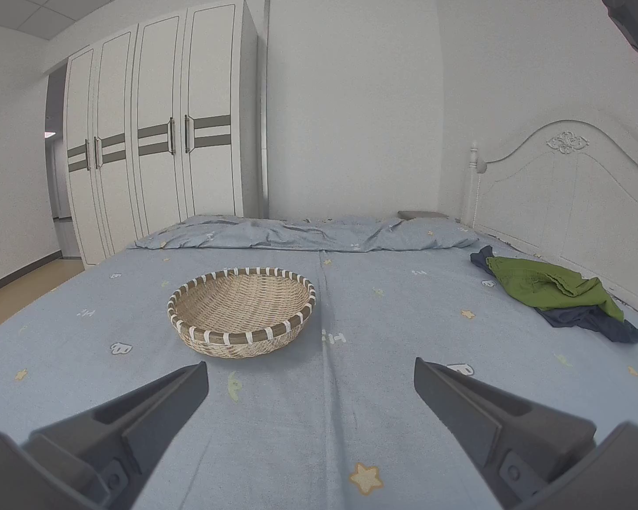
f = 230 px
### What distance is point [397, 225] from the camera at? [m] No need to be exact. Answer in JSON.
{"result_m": 1.04}

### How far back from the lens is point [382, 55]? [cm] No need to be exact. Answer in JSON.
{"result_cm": 148}

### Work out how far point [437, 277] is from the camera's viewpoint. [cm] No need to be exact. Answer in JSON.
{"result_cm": 67}

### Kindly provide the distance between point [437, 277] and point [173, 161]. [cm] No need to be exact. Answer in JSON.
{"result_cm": 155}

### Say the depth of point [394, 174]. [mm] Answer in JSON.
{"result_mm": 1837}

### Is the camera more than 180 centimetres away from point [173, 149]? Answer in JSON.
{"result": false}

